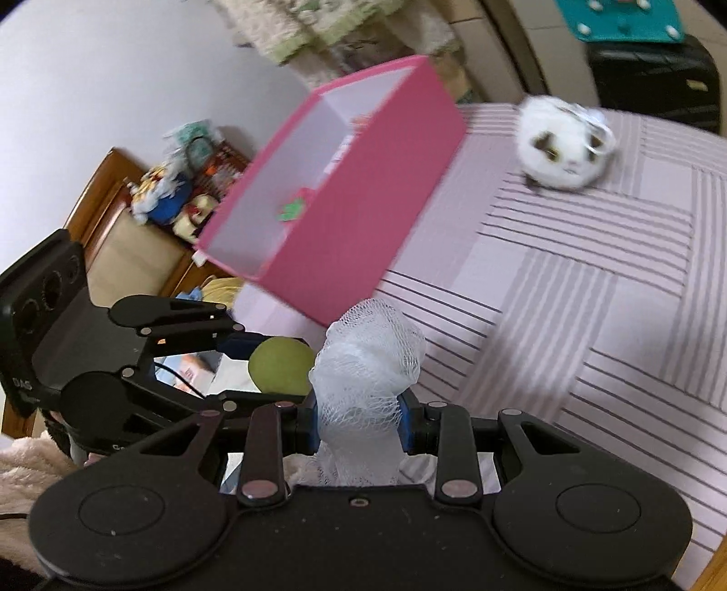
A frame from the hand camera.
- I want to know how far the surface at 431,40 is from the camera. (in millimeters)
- around 862 mm
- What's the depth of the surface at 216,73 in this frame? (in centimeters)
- around 106.2 cm
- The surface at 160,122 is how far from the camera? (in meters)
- around 1.035 m
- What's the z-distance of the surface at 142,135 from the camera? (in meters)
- around 1.014 m
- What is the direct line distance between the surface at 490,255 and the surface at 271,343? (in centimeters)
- around 17.8 cm
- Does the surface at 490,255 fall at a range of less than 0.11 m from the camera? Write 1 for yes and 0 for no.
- 0
